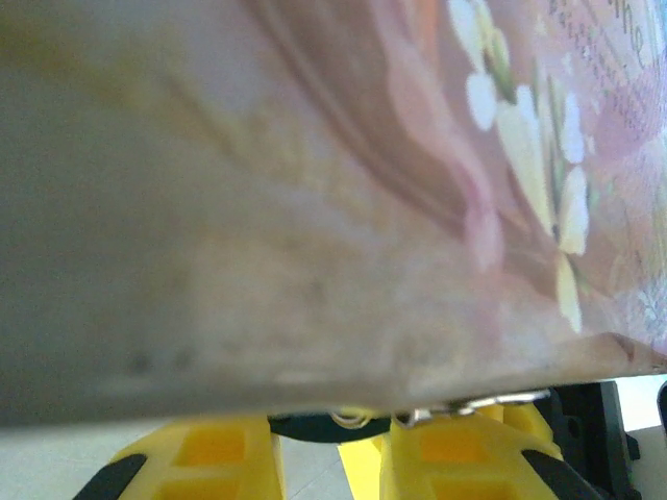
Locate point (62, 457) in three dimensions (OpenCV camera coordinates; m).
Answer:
(-0.089, 0.070, 0.136)

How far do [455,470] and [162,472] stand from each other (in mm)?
42

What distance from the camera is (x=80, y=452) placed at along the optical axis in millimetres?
141

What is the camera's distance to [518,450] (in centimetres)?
6.2

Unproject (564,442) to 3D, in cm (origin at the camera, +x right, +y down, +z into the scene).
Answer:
(8.2, 6.6, 14.0)

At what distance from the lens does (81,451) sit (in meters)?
0.141

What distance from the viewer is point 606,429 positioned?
0.146 meters

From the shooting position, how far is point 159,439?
0.217ft

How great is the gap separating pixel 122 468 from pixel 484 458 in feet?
0.173

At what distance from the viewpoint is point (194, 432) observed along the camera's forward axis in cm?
6.7

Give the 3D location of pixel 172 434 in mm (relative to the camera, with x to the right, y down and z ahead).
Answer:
(-25, 30, 66)

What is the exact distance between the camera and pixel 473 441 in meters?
0.065

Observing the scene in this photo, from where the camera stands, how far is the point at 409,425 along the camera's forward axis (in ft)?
0.231

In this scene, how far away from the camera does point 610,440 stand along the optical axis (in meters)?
0.147

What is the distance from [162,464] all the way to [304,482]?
2.2 centimetres
